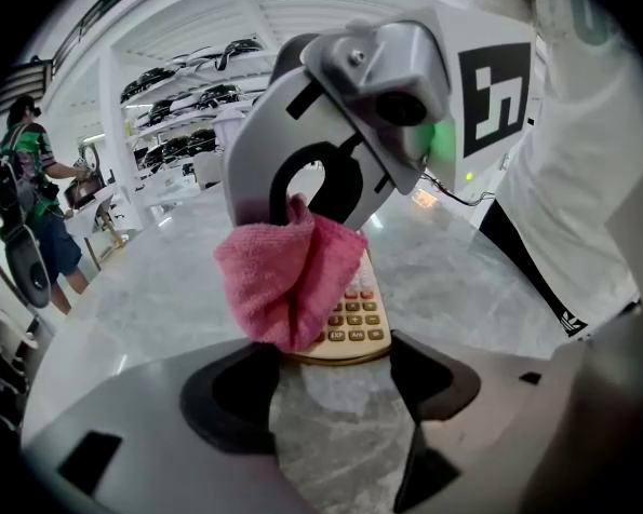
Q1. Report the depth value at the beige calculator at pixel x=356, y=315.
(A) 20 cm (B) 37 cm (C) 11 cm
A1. (C) 11 cm

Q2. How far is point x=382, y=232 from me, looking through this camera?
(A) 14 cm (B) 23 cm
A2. (B) 23 cm

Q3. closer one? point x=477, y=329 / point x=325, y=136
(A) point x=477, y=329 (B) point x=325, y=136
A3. (B) point x=325, y=136

